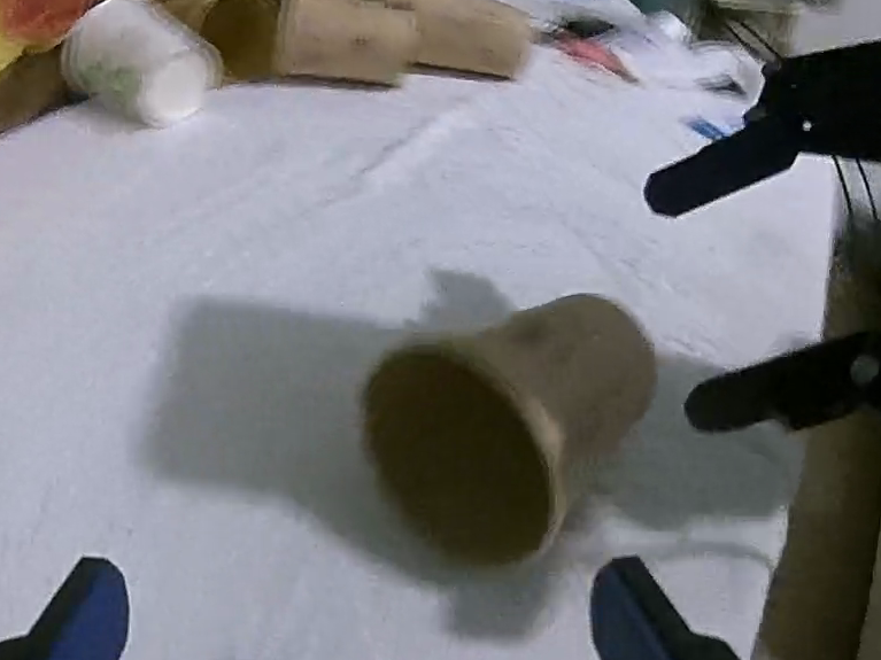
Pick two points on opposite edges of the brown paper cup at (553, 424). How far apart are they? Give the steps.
Physical size: about 9.5 cm
Endpoints: (379, 477), (651, 396)
Apparent size = sqrt((651 - 379)^2 + (477 - 396)^2) = 284 px
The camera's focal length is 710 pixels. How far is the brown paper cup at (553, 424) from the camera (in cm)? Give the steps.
Distance from the camera = focal length * physical size / apparent size = 710 * 9.5 / 284 = 23.8 cm
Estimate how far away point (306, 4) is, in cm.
42.6
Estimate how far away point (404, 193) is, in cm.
37.8
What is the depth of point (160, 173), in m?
0.38
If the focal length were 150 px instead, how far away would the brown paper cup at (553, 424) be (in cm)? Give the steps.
Distance from the camera = focal length * physical size / apparent size = 150 * 9.5 / 284 = 5.0 cm
